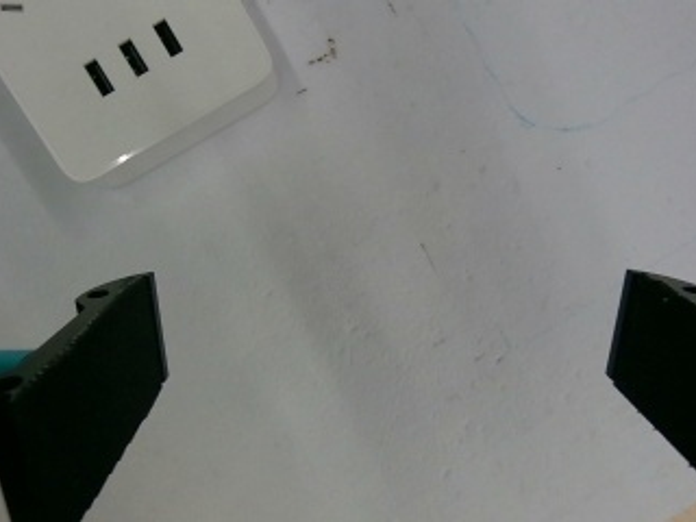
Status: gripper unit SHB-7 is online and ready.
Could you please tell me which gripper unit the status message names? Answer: SHB-7
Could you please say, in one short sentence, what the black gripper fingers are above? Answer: The black gripper fingers are above a pale, marked surface.
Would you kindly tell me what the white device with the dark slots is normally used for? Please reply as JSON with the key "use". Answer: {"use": "supplying power to electrical devices"}
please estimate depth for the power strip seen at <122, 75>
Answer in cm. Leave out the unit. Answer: 16.3
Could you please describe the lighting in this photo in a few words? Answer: Rather dim and greyish
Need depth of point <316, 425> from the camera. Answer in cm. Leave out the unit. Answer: 21.4
